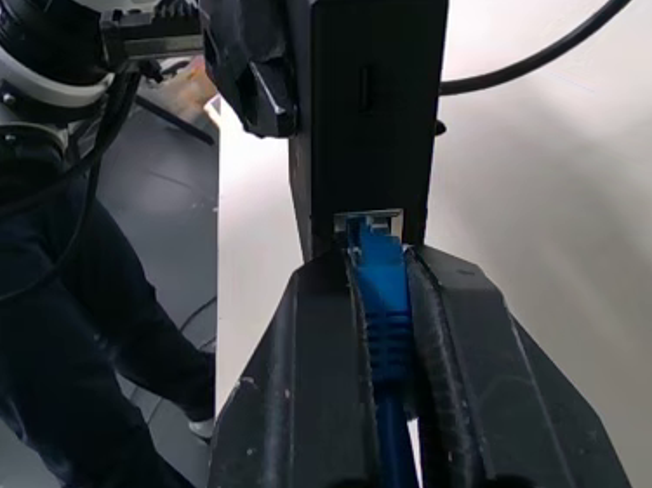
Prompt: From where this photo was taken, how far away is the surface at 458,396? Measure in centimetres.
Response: Roughly 6.6 cm

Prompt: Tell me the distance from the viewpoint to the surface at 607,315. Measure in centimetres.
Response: Roughly 22.2 cm

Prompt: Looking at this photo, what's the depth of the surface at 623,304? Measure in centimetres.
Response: Roughly 22.2 cm

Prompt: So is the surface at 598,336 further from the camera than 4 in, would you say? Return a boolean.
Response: True

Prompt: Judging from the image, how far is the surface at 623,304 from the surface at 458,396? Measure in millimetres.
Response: Roughly 177 mm

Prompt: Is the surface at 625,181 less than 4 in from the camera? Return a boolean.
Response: False

